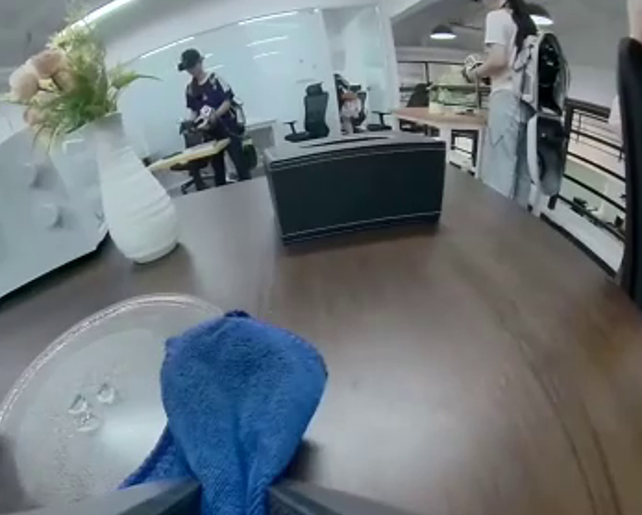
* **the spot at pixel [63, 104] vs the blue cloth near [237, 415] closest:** The blue cloth near [237, 415]
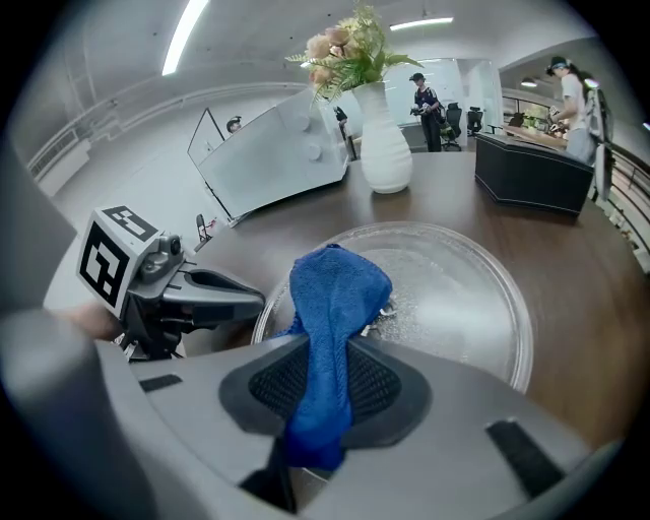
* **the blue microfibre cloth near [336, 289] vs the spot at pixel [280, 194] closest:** The blue microfibre cloth near [336, 289]
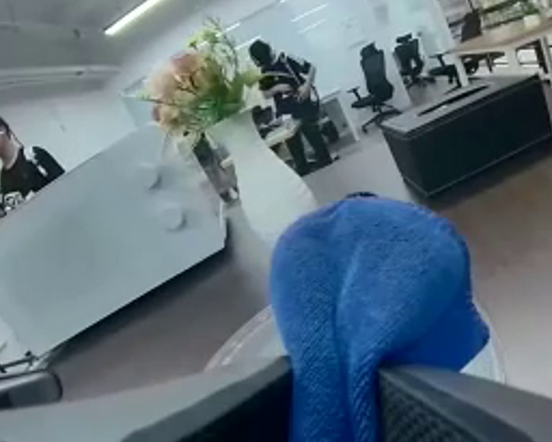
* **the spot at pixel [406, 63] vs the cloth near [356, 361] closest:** The cloth near [356, 361]
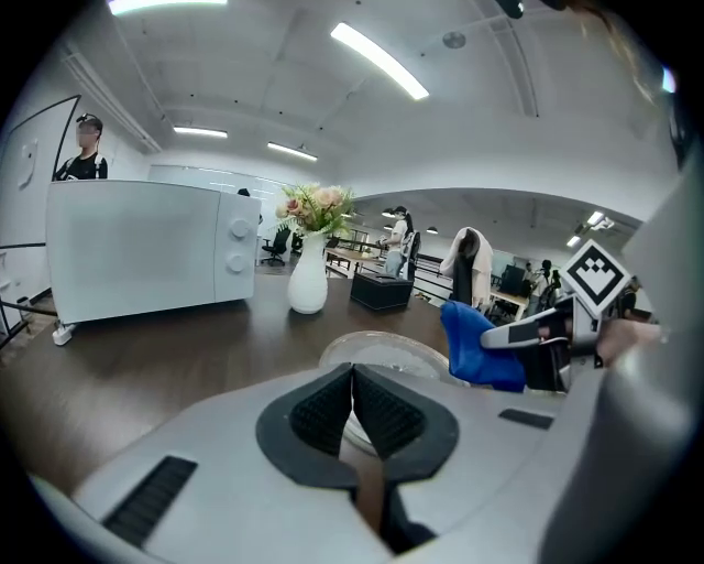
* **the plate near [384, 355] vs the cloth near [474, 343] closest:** The cloth
